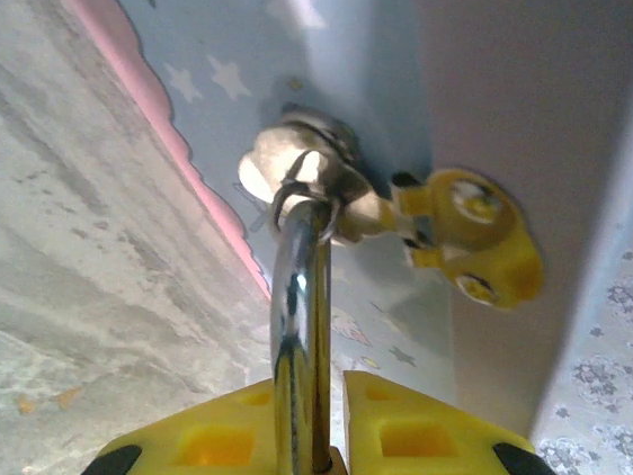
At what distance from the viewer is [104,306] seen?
0.297 ft

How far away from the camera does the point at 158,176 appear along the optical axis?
0.295ft

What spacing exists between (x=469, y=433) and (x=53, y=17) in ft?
0.292

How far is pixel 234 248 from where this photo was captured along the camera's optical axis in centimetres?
11.6

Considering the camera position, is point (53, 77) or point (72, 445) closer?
point (53, 77)

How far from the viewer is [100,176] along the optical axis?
8.0 centimetres

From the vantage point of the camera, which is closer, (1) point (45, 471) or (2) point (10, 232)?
(2) point (10, 232)

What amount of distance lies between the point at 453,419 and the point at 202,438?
40 mm

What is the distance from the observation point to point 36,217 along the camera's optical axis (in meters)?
0.073

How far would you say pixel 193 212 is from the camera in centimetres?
10.1

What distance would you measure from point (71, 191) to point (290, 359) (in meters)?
0.051

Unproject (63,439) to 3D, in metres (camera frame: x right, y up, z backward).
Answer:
(-0.055, -0.044, -0.094)

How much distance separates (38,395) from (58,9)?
71mm

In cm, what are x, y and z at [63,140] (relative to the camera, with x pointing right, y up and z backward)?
(-4.3, 1.6, -7.2)

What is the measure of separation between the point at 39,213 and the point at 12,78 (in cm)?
2.2

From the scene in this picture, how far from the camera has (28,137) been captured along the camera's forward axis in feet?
0.222

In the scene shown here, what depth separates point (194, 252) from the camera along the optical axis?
0.346 ft

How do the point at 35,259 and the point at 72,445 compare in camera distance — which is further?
the point at 72,445

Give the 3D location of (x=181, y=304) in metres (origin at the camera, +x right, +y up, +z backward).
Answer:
(-0.033, -0.017, -0.109)

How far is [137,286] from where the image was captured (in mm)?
96
